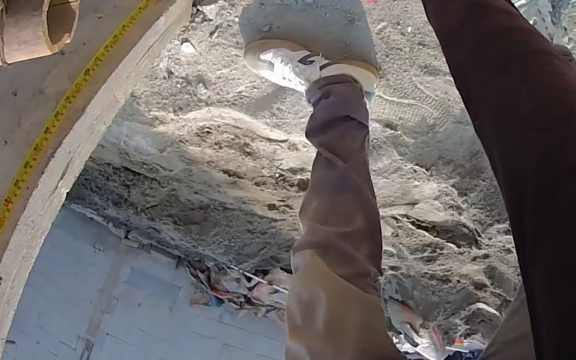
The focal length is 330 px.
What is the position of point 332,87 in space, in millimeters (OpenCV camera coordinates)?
(79, -161, 565)

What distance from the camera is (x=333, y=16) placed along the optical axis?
60.0 cm

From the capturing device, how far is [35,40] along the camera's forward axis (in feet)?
0.507

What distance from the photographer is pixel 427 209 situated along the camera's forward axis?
35.67 inches

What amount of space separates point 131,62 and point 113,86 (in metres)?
0.055

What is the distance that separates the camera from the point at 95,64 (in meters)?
0.382

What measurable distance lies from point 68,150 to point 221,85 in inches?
18.68

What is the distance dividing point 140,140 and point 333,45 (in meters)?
0.821

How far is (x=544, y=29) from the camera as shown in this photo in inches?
15.28

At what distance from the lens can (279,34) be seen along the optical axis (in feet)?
2.128

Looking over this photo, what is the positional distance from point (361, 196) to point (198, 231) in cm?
139.2

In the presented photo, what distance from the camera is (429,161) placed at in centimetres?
75.0

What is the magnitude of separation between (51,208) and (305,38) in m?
0.570

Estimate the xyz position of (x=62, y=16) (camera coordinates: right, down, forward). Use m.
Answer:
(-0.169, -0.120, 0.183)

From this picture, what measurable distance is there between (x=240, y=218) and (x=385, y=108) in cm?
113.8

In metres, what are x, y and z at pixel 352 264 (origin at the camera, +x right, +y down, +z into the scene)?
(0.090, 0.118, 0.451)

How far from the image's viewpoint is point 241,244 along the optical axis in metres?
1.809

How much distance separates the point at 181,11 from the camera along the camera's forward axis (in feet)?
1.897
